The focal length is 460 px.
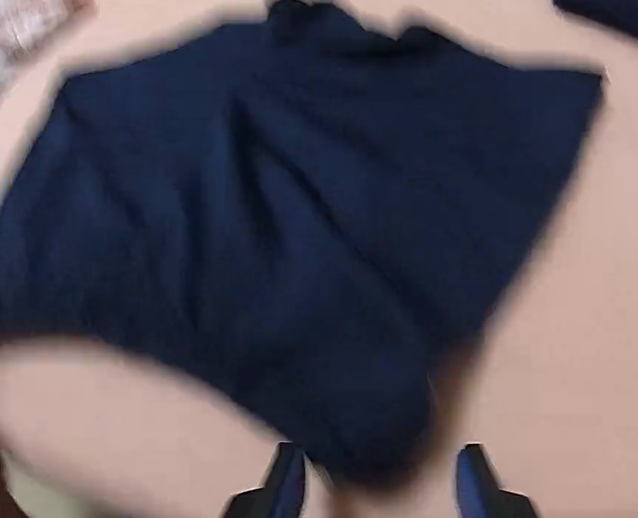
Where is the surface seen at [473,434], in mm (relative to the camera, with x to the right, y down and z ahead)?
(52, 58, 139)

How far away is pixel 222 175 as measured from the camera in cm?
21.6

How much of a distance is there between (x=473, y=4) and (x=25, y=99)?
40.8cm

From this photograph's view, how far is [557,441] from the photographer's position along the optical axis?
0.428 ft

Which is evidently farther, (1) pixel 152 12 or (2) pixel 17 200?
(1) pixel 152 12

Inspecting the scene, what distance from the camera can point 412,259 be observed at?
176mm

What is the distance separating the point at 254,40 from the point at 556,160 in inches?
8.38

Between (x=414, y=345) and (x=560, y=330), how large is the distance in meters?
0.06

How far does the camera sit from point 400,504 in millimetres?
131

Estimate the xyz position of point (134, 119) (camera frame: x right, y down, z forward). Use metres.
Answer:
(-0.119, -0.094, 0.271)

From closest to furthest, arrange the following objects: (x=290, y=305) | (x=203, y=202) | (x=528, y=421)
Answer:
(x=528, y=421), (x=290, y=305), (x=203, y=202)

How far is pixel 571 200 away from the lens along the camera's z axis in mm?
182

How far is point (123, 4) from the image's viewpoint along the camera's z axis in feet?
1.45

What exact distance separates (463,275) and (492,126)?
91 mm

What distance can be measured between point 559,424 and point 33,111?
1.482 ft

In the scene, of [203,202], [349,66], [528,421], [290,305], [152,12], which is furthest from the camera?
[152,12]

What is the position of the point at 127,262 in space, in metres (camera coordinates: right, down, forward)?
(-0.090, -0.001, 0.203)

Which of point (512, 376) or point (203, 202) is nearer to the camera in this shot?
point (512, 376)

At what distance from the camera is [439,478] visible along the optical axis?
133 millimetres

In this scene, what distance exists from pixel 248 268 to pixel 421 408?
8.8 centimetres

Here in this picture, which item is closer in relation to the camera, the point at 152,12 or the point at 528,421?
the point at 528,421

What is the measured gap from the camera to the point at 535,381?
14.4cm

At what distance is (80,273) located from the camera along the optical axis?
0.21m
